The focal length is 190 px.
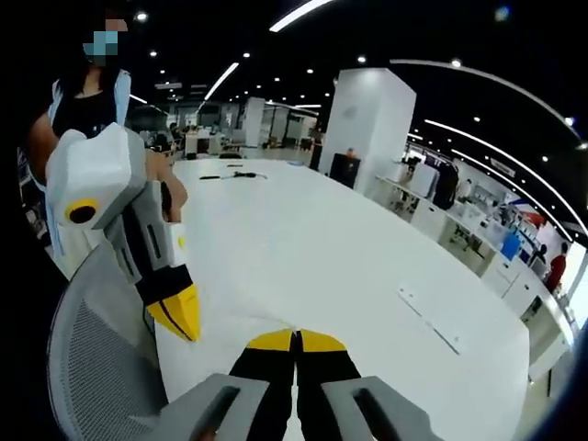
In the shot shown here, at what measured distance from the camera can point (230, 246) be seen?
20.43 inches

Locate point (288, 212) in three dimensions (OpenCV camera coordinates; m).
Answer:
(-0.022, -0.087, 0.781)

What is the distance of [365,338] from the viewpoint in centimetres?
34.3

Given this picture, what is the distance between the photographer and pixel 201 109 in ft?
16.749

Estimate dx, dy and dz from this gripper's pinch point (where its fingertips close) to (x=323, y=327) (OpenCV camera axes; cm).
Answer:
(4.7, 13.1, 22.8)

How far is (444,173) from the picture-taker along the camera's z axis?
1.792 metres

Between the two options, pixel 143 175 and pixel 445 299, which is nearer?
pixel 143 175

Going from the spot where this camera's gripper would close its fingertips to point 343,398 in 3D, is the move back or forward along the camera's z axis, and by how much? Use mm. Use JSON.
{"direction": "back", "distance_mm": 82}

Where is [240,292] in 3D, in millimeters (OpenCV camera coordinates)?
(-116, 125, 393)

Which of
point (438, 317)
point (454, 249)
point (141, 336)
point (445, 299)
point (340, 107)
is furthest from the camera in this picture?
point (454, 249)

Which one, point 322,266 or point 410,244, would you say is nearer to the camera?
point 322,266

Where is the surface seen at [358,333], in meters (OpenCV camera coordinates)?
(0.134, 0.206, 0.354)

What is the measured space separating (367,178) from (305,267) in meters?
2.342

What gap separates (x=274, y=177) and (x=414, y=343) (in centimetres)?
111.9

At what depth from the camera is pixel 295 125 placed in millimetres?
5406

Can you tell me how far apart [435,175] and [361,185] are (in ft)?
3.358

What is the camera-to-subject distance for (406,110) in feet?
6.898

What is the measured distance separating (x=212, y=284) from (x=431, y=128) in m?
6.093

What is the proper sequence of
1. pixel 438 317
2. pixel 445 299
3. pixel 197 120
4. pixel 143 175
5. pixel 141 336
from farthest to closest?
pixel 197 120 > pixel 445 299 > pixel 438 317 > pixel 141 336 > pixel 143 175

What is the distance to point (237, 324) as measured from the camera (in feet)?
1.065

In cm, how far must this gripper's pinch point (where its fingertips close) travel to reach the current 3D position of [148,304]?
14.1

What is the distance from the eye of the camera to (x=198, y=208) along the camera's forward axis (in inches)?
26.31

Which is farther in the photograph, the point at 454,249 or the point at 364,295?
the point at 454,249

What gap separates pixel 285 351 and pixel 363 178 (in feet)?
8.704

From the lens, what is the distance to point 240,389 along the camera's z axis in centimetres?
4.9

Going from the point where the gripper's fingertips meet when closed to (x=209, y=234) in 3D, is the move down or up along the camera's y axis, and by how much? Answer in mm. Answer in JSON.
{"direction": "up", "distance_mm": 54}

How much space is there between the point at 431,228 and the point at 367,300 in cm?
212.0
